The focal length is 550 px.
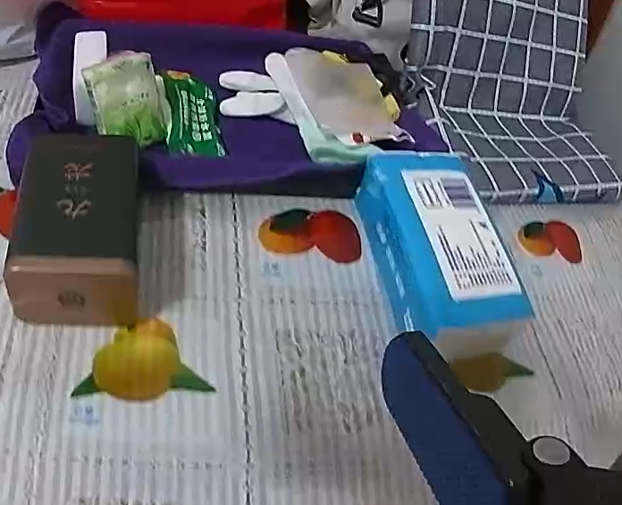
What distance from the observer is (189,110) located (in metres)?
0.466

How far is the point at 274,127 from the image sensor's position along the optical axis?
496 millimetres

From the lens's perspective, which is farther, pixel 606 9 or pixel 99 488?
pixel 606 9

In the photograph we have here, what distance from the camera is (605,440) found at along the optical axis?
382 millimetres

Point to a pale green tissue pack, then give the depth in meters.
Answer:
(129, 97), 0.403 meters

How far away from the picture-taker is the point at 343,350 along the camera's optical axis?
0.380m

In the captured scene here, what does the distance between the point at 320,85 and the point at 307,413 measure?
28.2cm

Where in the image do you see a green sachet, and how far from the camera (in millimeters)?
[194, 120], 466 millimeters

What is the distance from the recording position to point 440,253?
14.77 inches

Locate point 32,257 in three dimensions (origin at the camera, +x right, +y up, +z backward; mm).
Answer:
(-157, -5, -285)

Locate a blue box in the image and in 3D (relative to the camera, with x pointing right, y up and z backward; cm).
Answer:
[444,252], at (9.4, -0.1, -37.6)

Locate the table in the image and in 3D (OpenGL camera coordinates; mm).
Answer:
(180, 501), at (-66, -144, -286)

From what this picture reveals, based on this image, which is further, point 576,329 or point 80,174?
point 576,329

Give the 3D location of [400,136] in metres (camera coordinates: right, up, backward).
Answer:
(0.081, 0.098, -0.472)

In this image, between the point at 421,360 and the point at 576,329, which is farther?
the point at 576,329

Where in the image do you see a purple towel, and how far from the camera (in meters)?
(252, 173), 0.410 meters

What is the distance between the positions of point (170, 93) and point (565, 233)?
410 millimetres

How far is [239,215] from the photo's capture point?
0.427m

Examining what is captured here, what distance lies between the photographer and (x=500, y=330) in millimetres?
369

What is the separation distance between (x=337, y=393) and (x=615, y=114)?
0.656 m

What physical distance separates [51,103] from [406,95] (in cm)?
35.1

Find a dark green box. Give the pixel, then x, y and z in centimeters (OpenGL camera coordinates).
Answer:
[78, 225], at (-13.8, 1.5, -30.7)

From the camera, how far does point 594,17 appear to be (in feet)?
2.367
